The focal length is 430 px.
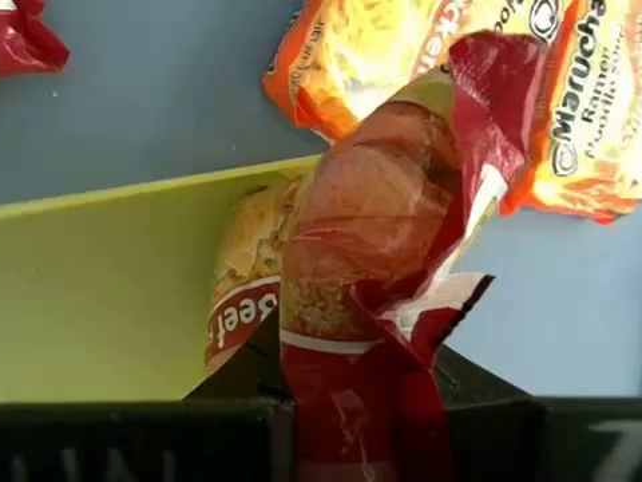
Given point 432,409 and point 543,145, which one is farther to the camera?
point 543,145

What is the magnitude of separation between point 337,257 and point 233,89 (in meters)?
0.118

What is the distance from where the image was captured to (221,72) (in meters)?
0.162

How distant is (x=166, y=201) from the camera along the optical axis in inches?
6.33

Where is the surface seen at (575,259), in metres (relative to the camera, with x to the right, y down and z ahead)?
(0.166, 0.012, 0.294)

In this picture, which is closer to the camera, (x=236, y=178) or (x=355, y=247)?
(x=355, y=247)

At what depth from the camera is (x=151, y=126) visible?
15.3 centimetres

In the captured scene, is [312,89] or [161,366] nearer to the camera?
[312,89]

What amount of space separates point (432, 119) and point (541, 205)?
19.0 centimetres

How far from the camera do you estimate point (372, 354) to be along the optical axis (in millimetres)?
68

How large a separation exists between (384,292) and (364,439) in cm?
2.2

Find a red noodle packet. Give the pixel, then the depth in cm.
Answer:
(387,241), 6.9 cm

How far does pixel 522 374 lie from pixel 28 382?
27.4 centimetres

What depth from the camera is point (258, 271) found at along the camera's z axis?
0.116 meters

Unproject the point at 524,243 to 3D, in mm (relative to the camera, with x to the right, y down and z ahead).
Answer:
(121, 1, 266)

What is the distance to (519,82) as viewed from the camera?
73mm

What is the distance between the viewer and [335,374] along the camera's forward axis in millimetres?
66

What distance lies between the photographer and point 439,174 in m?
0.070
